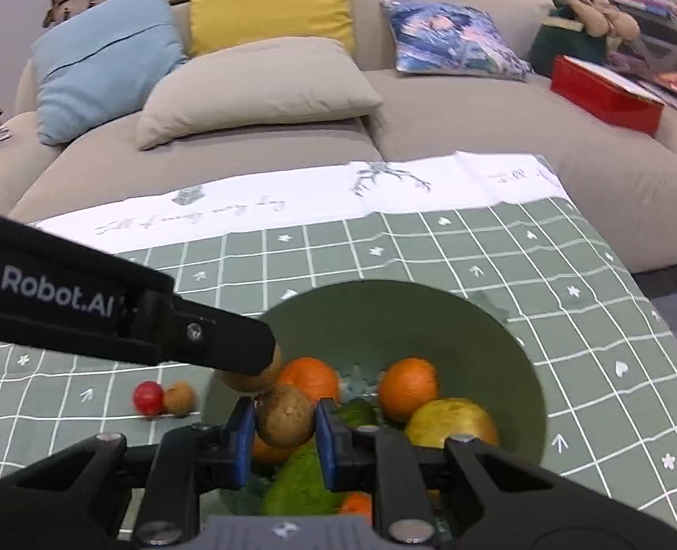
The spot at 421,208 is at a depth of 52.4 centimeters.
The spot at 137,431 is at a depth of 29.4 centimeters.
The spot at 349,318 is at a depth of 30.5 centimeters.
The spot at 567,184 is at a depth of 68.5 centimeters.
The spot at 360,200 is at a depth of 54.2 centimeters.
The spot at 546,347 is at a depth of 34.3 centimeters.
